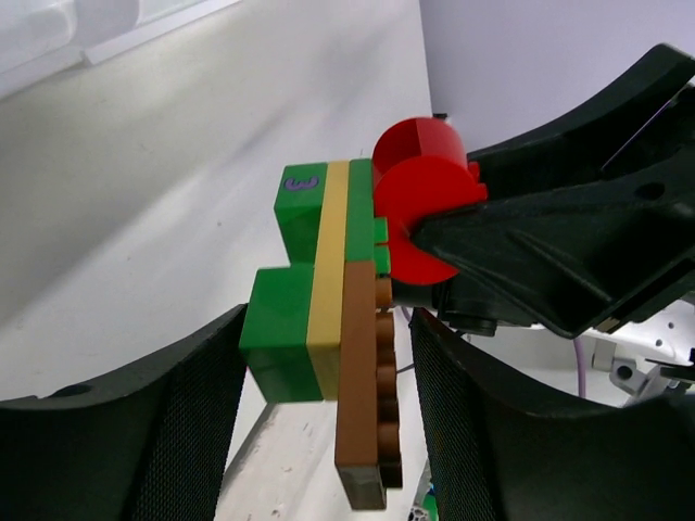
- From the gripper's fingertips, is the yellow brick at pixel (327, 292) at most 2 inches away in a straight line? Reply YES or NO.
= YES
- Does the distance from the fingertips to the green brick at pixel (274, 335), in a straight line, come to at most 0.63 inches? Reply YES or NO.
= NO
